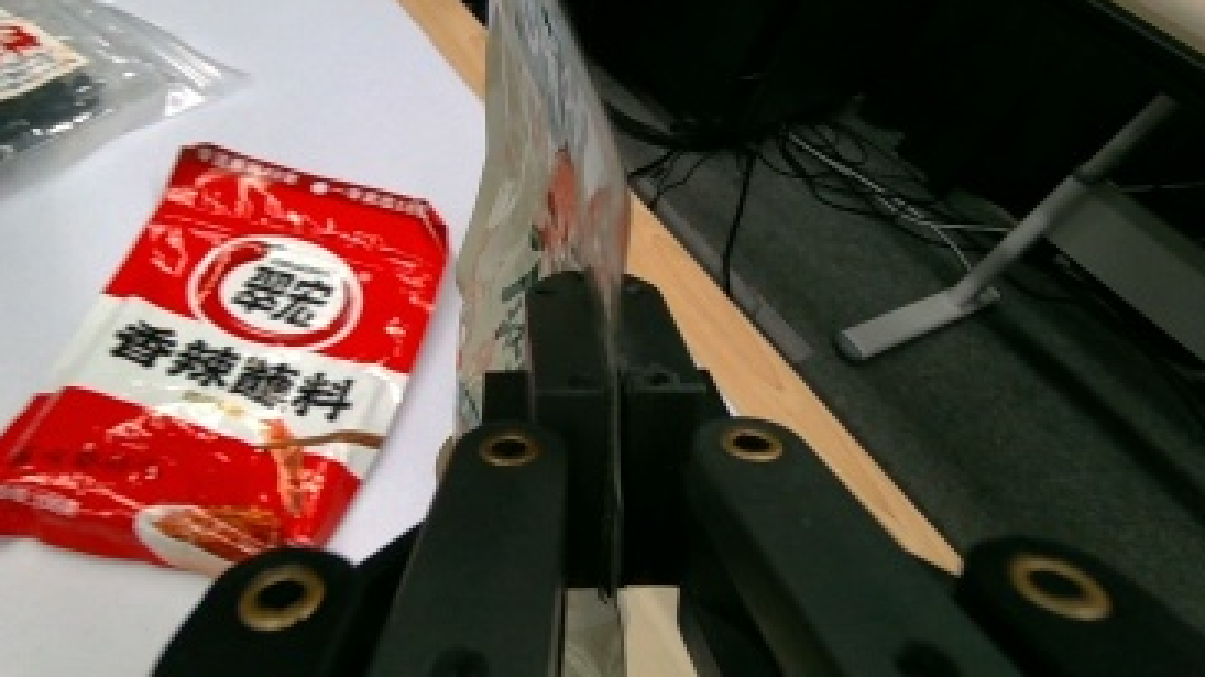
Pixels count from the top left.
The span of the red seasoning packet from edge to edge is 0.210 meters.
